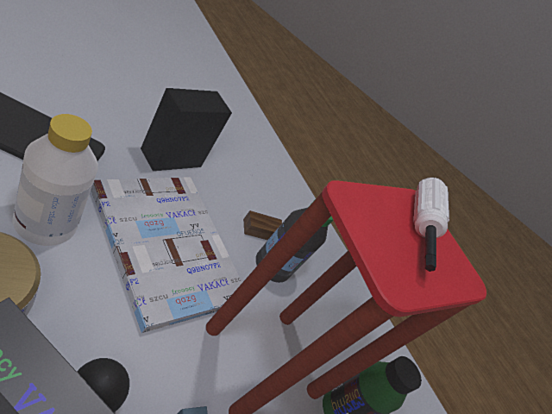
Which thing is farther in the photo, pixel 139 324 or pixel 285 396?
pixel 285 396

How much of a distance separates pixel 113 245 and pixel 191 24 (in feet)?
1.837

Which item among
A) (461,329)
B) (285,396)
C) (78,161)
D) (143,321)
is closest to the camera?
(78,161)

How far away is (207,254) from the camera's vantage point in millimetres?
469

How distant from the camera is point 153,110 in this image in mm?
600

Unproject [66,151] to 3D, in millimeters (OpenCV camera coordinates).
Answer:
(-164, -44, 332)

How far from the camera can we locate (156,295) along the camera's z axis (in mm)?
406

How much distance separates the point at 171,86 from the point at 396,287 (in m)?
0.521

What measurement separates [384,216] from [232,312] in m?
0.173

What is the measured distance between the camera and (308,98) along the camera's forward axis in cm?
262.7

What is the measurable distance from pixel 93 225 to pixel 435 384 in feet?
5.118

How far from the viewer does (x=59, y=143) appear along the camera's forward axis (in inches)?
12.88

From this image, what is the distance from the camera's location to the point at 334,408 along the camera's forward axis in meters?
0.421

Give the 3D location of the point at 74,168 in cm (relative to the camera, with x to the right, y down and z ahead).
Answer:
(-16.2, -3.1, 34.3)

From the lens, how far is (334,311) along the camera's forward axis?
530 millimetres

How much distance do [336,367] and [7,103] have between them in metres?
0.448

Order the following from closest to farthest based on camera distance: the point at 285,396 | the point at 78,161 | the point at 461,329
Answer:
the point at 78,161, the point at 285,396, the point at 461,329

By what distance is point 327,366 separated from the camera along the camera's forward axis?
47.2 cm

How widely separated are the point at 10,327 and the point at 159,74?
0.490 m

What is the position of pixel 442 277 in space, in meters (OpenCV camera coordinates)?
(0.115, 0.048, 0.292)

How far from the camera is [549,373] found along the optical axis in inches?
80.97

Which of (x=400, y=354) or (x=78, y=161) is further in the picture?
(x=400, y=354)

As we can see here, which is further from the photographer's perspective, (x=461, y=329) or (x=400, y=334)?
(x=461, y=329)
